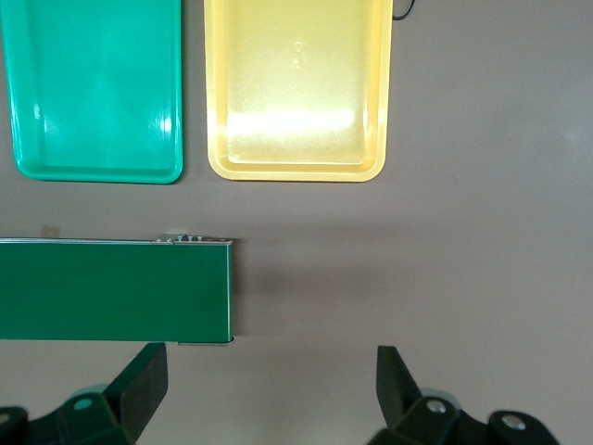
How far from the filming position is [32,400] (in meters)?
0.622

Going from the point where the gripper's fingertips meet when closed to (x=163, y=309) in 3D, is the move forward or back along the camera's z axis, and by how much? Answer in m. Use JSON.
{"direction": "forward", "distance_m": 0.363}

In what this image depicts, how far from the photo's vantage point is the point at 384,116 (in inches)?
20.78

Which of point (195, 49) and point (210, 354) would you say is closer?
point (195, 49)

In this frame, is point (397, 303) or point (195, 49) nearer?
point (195, 49)

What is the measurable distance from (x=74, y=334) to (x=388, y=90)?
1.948ft

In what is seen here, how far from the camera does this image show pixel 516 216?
57.7 cm

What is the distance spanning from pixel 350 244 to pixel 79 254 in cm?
40.6

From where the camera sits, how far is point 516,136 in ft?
1.827

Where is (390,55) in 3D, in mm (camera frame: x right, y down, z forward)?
(138, -254, 536)

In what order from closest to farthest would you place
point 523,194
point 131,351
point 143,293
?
point 143,293 < point 523,194 < point 131,351

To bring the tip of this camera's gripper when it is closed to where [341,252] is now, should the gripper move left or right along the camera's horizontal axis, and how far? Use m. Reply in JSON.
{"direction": "right", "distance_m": 0.080}

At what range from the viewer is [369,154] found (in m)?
0.552

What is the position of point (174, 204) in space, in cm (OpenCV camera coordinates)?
(-19.8, -3.1, 57.0)

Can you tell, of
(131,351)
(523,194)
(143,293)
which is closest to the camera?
(143,293)

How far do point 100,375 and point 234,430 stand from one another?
254 mm

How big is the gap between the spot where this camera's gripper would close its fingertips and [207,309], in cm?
39.2

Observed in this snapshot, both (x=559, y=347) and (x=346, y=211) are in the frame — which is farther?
(x=559, y=347)

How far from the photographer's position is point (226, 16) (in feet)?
1.714

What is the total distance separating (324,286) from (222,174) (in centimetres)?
24.2

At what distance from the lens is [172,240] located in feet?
1.715

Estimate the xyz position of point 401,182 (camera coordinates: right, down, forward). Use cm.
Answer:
(16.2, -6.6, 56.7)

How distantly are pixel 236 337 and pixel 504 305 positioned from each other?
1.497 ft

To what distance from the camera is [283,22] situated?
526 millimetres

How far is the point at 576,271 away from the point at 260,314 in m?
0.533

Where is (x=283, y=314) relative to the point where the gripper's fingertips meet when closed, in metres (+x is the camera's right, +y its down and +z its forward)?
(-0.016, 0.092, 0.437)

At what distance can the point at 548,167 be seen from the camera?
56.5cm
